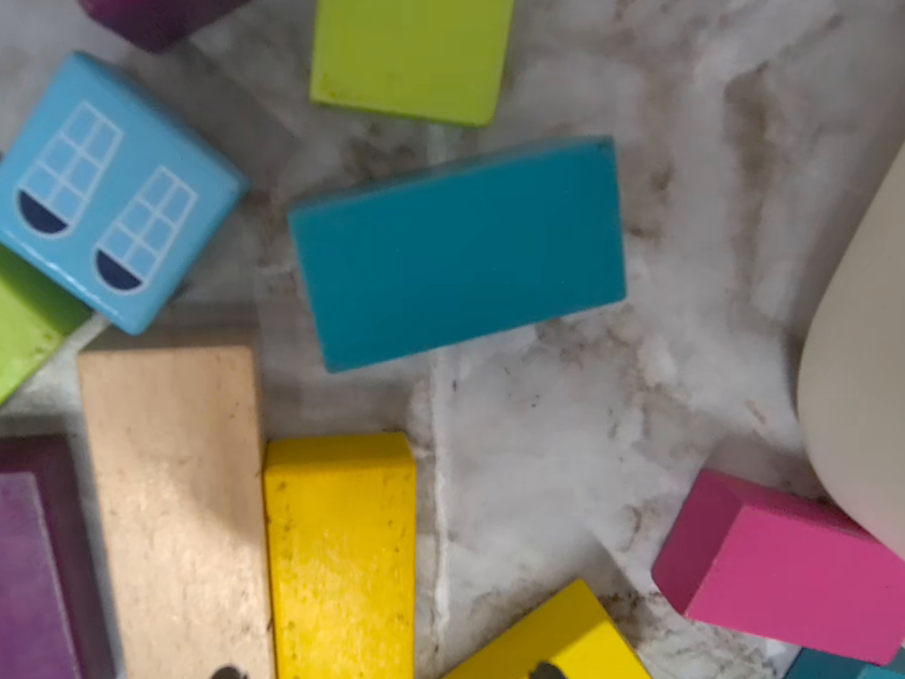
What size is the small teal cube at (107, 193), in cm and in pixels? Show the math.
Real span ~ 2.9 cm
Opposite edges: (48, 275), (167, 112)
Span in pixels = sqrt((167 - 48)**2 + (275 - 112)**2) = 202 px
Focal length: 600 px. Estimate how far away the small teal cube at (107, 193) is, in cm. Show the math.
Distance = focal length * real span / span in pixels = 600 * 2.9 / 202 = 8.6 cm
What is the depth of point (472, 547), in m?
0.136
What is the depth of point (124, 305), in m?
0.092
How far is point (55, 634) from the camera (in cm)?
11.4
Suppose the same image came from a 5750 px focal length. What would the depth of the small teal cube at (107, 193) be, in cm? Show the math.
Distance = focal length * real span / span in pixels = 5750 * 2.9 / 202 = 82.5 cm
